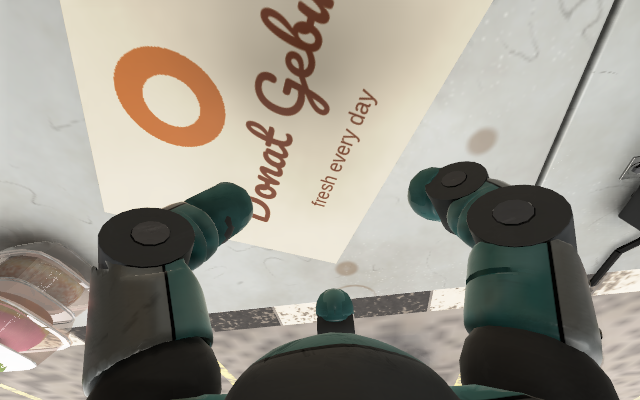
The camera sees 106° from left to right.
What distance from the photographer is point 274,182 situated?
0.195 meters

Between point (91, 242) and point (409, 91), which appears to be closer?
point (409, 91)

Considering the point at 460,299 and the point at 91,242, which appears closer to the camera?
the point at 91,242

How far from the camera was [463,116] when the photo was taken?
0.753ft

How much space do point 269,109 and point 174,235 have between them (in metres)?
0.114

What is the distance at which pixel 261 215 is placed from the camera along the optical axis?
21.5 centimetres

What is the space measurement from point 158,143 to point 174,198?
0.049 meters

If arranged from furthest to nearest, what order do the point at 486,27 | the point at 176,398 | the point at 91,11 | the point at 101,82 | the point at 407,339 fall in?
the point at 407,339
the point at 486,27
the point at 101,82
the point at 91,11
the point at 176,398

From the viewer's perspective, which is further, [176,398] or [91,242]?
[91,242]

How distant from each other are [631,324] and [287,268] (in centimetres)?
343.0

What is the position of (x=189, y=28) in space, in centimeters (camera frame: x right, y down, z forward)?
(-7.3, -9.6, 13.5)

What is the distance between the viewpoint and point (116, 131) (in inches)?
6.65

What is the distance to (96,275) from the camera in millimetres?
60

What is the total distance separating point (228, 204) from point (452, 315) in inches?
94.34

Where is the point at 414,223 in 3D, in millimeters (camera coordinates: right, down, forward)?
(120, 30, 309)

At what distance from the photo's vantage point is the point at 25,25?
184 millimetres

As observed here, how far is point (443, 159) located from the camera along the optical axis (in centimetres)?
25.6

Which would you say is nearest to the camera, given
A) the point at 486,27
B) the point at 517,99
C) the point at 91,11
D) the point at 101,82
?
the point at 91,11

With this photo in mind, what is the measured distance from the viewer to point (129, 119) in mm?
164

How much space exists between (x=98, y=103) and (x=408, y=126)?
0.207m

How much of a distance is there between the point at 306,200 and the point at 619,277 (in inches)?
104.76

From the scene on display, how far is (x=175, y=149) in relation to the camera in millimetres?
177

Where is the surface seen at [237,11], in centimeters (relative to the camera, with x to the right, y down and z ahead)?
(-4.5, -10.2, 13.1)
